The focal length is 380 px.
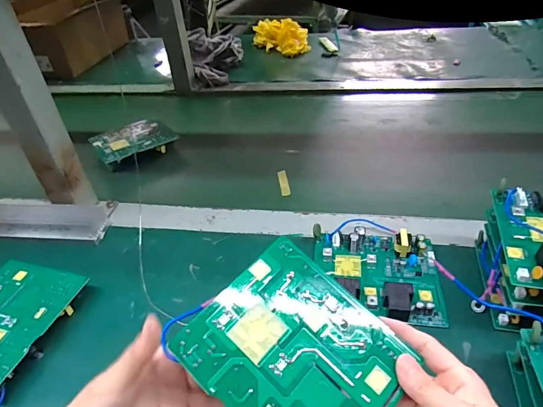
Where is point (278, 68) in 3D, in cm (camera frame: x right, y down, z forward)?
(1.6, -33.1, 93.1)

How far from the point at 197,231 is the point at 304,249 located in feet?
0.47

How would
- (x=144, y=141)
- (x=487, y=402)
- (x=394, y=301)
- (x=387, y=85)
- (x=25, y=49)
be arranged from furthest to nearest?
1. (x=387, y=85)
2. (x=144, y=141)
3. (x=25, y=49)
4. (x=394, y=301)
5. (x=487, y=402)

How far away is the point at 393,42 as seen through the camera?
3.282 feet

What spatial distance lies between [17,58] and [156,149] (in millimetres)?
268

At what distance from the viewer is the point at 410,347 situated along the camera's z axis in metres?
0.26

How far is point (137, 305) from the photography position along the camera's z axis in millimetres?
410

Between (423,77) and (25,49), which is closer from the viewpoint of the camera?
(25,49)

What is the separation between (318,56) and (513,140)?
52.0 cm

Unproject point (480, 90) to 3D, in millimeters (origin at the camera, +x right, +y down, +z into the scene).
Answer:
(410, -222, 750)

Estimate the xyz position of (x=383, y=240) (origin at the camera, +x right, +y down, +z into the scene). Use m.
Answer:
(0.129, 0.043, 0.442)

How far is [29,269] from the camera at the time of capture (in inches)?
16.89

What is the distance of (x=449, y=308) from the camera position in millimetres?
373

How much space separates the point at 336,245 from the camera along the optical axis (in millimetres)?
442

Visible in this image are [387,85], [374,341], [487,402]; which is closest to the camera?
[487,402]

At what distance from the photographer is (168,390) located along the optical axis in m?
0.28

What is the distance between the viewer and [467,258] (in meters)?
0.42

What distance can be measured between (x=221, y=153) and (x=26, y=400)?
1.401 feet

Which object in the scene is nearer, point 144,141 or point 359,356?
point 359,356

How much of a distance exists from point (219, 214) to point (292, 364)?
0.959 feet

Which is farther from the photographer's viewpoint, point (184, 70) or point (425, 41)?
point (425, 41)

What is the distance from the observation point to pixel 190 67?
0.86m

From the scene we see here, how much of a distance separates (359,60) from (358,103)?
0.25m
